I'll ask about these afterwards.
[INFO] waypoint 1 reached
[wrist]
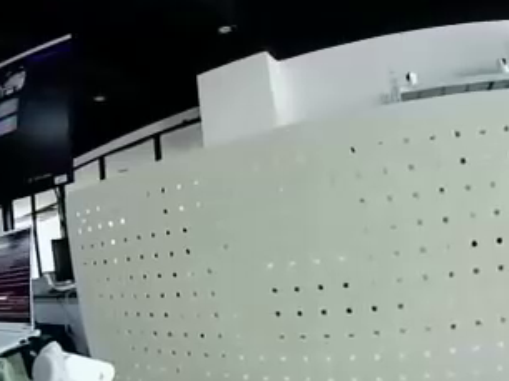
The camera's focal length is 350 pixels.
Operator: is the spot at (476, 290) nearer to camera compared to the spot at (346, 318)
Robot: Yes.
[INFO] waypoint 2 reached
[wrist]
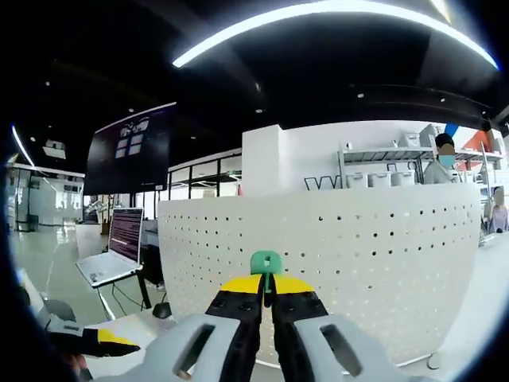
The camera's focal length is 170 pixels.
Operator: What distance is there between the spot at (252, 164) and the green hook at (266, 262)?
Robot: ~2.84 m.
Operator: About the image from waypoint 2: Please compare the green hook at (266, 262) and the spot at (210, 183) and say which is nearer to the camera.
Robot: The green hook at (266, 262).
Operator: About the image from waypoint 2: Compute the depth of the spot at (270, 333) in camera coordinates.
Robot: ~0.23 m.
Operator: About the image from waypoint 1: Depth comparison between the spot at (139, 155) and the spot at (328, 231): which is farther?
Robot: The spot at (139, 155).
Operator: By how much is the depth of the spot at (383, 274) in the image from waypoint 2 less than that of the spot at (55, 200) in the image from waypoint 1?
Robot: 4.65 m.
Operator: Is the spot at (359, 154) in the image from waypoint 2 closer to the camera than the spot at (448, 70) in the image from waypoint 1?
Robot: Yes.
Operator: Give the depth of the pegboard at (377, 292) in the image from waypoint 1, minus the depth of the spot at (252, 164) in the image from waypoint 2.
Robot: -2.58 m.
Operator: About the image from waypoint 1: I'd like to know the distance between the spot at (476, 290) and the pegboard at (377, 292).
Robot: ~0.10 m.
